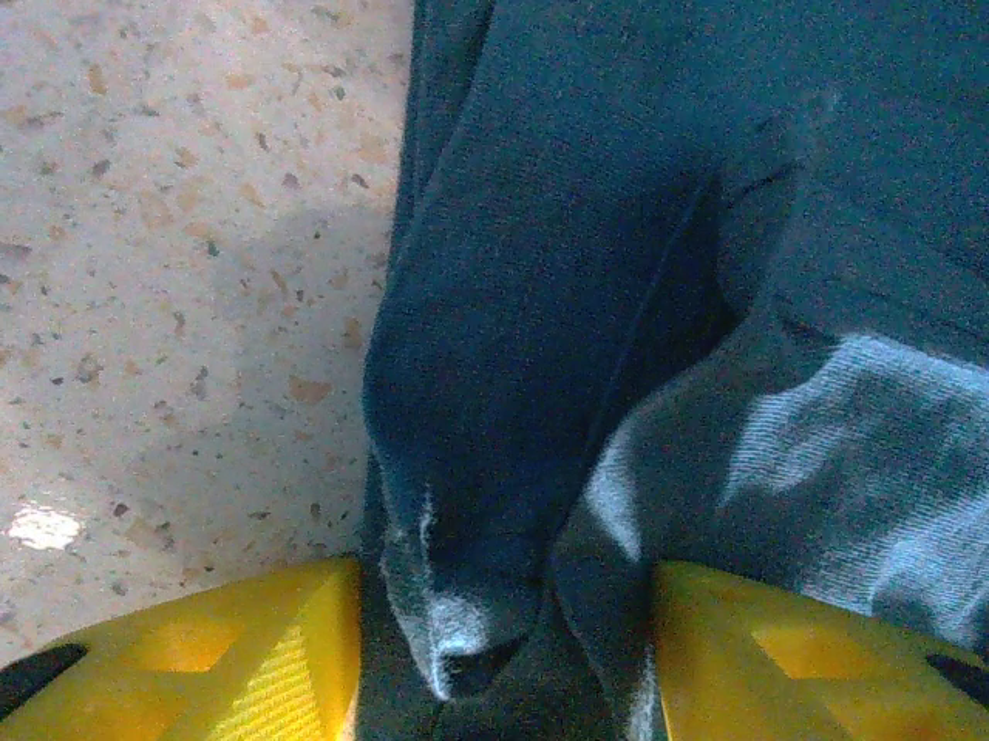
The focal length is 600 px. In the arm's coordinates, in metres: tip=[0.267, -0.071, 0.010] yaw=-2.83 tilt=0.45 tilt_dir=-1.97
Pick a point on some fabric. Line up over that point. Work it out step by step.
Fabric: pixel (705, 209)
Where the gripper would land: (502, 590)
Error right in the image ≈ 0.026 m
Error up in the image ≈ 0.058 m
Image right, in the arm's axes = (cos(yaw), sin(yaw)) = (cos(-2.83), sin(-2.83)) = (-0.952, -0.307)
Image up, in the arm's axes = (-sin(yaw), cos(yaw)) = (0.307, -0.952)
Move = error right × image right + error up × image up = 0.026 × (-0.952, -0.307) + 0.058 × (0.307, -0.952) = (-0.007, -0.063) m
Target = tip + move = (0.267, -0.071) + (-0.007, -0.063) = (0.260, -0.134) m
Length of the move = √((-0.007)² + (-0.063)²) = 0.063 m
Lined up before moving (within 0.02 m)? 0.063 ≥ 0.02, so no
